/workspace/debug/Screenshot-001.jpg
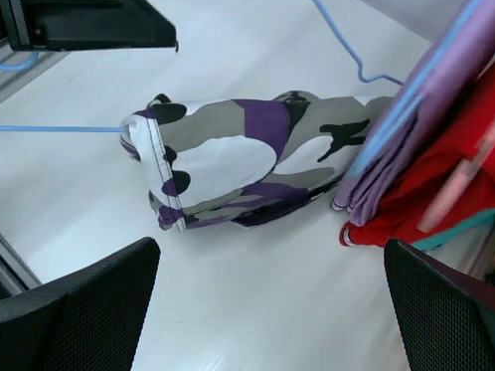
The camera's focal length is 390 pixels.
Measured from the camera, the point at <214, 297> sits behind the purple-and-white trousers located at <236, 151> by 13.3 cm.
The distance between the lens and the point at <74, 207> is 52.3 cm.
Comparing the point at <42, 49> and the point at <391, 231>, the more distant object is the point at <391, 231>.
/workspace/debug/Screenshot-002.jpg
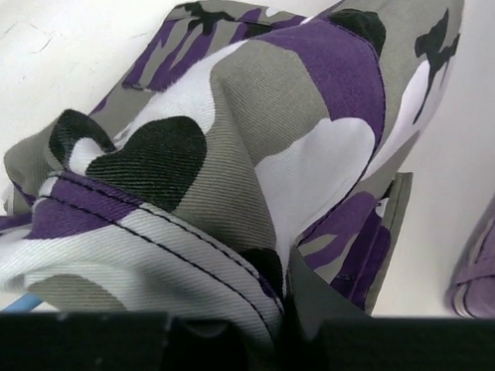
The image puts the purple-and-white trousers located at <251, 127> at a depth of 10.7 cm.
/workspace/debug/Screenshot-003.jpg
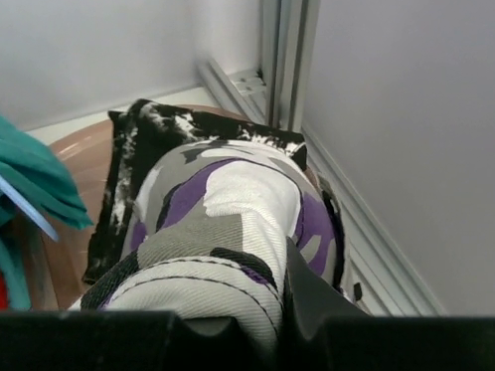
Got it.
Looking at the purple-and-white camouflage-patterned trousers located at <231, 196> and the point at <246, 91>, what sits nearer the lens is the purple-and-white camouflage-patterned trousers located at <231, 196>.
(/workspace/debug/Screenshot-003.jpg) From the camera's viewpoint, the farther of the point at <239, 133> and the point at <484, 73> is the point at <239, 133>.
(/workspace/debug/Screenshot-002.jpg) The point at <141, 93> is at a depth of 34.2 cm.
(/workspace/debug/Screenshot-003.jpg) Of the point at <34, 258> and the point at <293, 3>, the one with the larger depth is the point at <34, 258>.
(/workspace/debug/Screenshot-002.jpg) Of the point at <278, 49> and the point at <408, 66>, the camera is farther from the point at <408, 66>.
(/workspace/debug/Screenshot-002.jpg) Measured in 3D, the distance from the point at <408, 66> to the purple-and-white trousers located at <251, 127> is 9.2 cm.
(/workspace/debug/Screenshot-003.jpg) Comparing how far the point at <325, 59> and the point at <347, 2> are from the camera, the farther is the point at <325, 59>.
